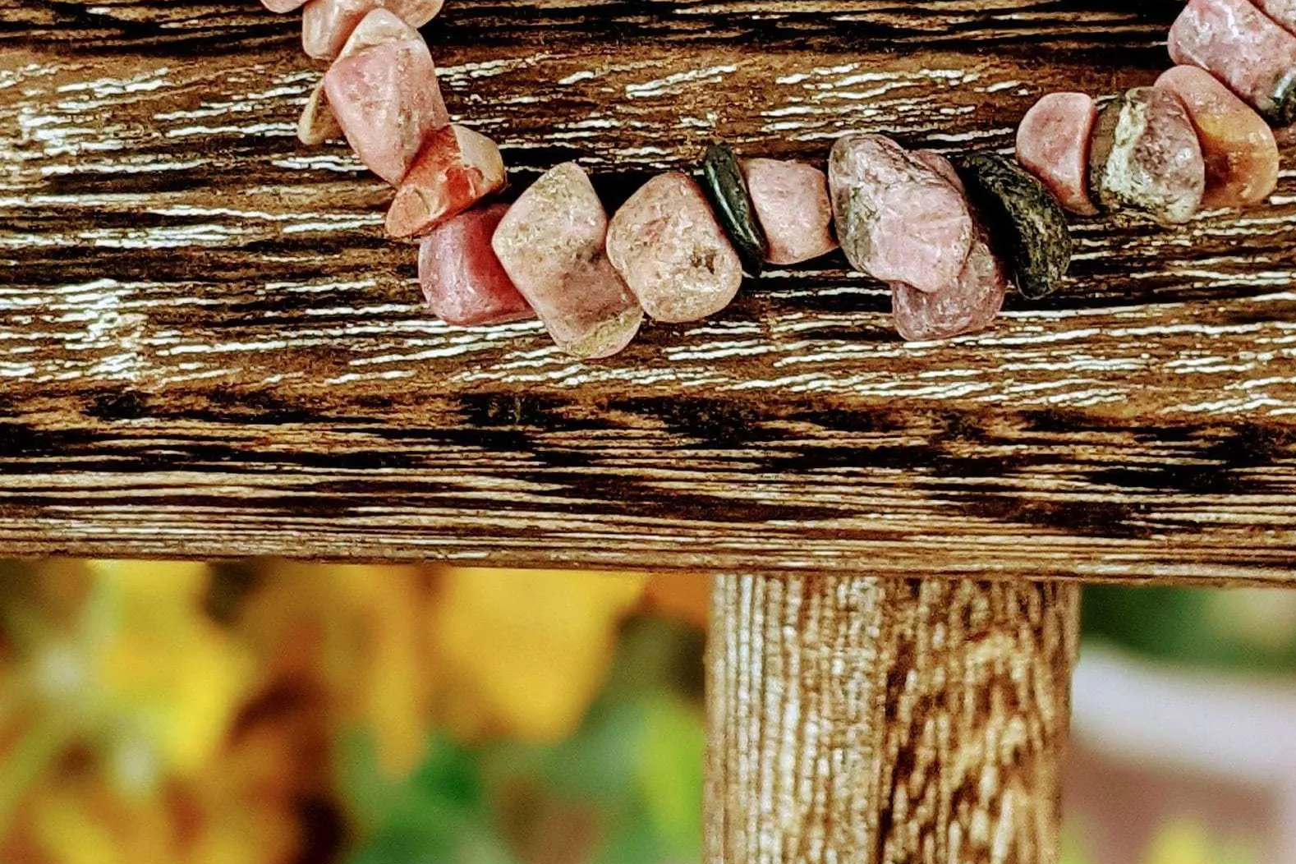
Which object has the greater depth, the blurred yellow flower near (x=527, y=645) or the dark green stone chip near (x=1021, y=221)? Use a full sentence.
Of the blurred yellow flower near (x=527, y=645) and the dark green stone chip near (x=1021, y=221), the one farther from the camera is the blurred yellow flower.
